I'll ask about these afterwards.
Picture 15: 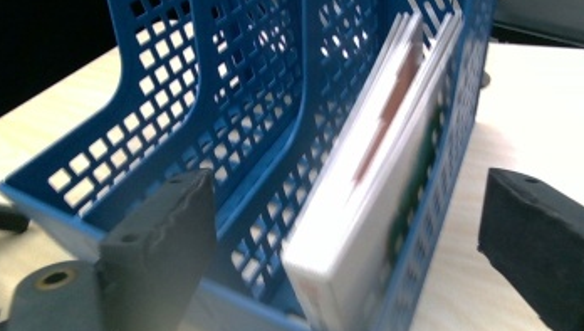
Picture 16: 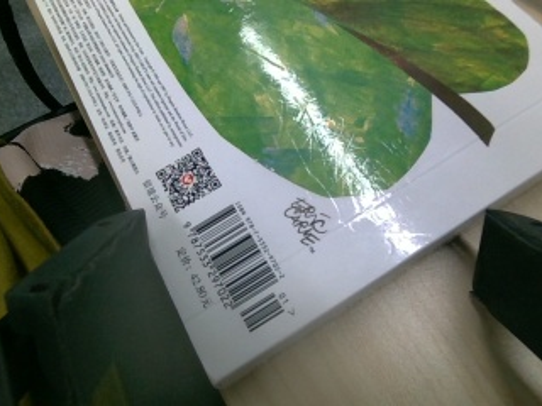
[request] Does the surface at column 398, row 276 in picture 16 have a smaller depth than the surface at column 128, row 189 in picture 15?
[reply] Yep.
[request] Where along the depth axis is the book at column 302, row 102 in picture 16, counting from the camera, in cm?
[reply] 11.3 cm.
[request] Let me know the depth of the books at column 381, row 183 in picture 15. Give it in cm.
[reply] 12.4 cm.
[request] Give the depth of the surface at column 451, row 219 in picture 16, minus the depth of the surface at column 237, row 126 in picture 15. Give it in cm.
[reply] -20.4 cm.
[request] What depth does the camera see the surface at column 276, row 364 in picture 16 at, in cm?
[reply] 10.2 cm.
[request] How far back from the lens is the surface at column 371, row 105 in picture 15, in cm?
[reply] 15.0 cm.
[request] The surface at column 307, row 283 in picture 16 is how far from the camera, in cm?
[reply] 10.1 cm.
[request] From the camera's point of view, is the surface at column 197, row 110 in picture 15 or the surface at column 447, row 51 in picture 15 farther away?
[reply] The surface at column 197, row 110 in picture 15.
